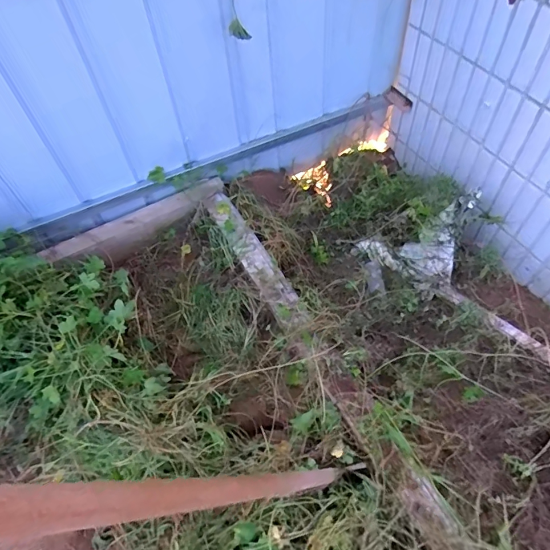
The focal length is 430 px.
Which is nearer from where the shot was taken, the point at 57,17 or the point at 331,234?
the point at 57,17

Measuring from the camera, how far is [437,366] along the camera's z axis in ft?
4.31

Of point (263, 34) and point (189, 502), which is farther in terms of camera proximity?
point (263, 34)

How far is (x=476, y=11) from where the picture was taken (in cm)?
128.2

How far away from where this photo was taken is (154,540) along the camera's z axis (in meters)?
1.12

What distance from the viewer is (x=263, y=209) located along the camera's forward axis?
5.471 feet

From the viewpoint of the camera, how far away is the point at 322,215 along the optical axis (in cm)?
175.5

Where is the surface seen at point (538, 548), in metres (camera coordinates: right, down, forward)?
(0.631, 0.654, 1.024)

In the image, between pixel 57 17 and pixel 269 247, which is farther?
pixel 269 247

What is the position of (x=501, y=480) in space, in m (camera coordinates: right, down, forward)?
(0.556, 0.504, 1.048)

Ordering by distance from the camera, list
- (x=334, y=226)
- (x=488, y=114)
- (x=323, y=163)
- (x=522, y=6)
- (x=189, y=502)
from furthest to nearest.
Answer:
(x=323, y=163) → (x=334, y=226) → (x=488, y=114) → (x=522, y=6) → (x=189, y=502)

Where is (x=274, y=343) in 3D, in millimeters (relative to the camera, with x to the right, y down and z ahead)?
(-1, 218, 1353)

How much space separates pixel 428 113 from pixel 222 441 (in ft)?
4.59

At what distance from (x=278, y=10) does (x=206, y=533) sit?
1538 mm

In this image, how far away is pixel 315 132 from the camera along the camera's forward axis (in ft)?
5.71

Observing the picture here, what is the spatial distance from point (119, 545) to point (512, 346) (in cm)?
131.2

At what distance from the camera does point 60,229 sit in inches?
63.71

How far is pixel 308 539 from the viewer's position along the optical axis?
95.0 centimetres

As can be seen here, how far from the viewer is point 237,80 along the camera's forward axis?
1.56 meters

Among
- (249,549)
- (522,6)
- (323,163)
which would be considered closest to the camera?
(249,549)

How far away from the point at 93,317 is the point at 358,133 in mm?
1250

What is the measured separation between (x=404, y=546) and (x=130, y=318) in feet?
3.16

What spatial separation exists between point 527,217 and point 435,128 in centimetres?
49.5
